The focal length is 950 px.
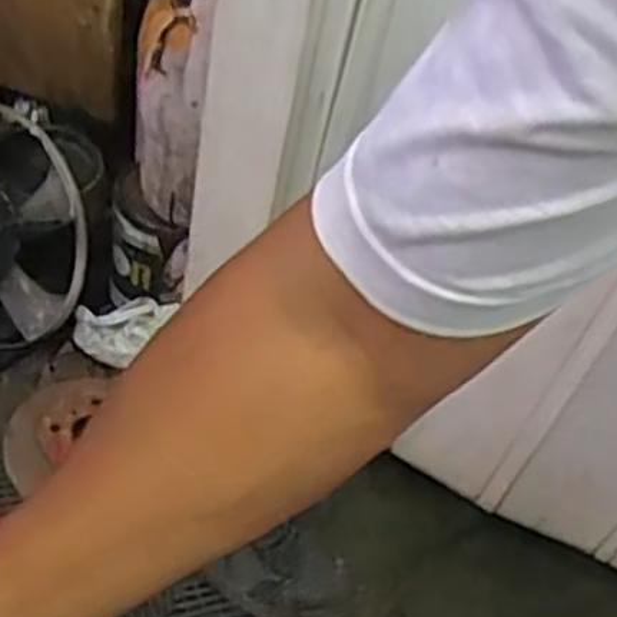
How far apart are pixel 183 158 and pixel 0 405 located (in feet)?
1.450

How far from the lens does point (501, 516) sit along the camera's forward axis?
1.237 metres

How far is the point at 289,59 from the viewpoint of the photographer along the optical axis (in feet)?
2.807

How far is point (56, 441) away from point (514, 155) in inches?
40.50

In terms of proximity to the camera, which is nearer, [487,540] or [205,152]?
[205,152]

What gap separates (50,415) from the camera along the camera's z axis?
4.002ft

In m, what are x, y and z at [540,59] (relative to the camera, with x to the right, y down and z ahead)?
(0.058, -0.063, 0.256)

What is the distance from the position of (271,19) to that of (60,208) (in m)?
0.487

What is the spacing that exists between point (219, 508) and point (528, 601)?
945 millimetres

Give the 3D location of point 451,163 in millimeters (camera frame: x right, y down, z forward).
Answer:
(41, -42, 285)

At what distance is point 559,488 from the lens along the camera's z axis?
1.157m

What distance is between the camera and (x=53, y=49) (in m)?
1.264

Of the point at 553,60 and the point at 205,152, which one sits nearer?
the point at 553,60

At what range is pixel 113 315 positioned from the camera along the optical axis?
1323 millimetres

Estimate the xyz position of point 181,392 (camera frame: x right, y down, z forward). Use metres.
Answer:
(-0.049, 0.032, 0.361)

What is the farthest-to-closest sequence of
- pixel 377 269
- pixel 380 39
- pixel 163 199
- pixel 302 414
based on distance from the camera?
pixel 163 199, pixel 380 39, pixel 302 414, pixel 377 269

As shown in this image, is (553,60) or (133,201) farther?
(133,201)

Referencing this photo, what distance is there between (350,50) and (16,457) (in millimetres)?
668

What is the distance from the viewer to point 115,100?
134.6cm

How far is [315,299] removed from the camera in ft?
1.136

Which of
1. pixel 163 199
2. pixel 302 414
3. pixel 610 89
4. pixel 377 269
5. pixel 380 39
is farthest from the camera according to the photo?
pixel 163 199

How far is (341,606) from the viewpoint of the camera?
1154mm
